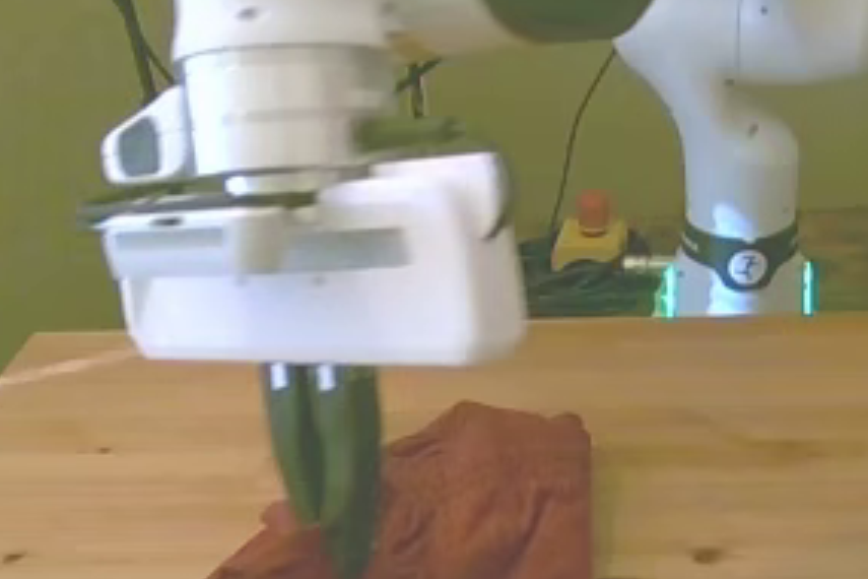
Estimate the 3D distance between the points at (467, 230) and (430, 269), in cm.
2.1
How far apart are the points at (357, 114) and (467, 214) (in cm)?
6.6
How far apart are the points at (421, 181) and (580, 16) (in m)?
0.102
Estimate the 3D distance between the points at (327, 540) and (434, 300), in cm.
13.2
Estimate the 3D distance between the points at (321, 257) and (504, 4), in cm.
12.8
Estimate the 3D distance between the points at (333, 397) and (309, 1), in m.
0.159
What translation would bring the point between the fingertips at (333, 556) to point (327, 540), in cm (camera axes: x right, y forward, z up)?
0.0, -1.5, 0.9
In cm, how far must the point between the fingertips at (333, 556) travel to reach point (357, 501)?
3.0
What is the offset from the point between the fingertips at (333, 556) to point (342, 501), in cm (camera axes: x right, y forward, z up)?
0.7, -1.8, 2.6
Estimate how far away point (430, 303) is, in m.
0.455
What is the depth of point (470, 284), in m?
0.448
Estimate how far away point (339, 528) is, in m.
0.521
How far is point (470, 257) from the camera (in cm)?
44.8
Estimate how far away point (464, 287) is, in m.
0.447
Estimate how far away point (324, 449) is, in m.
0.510
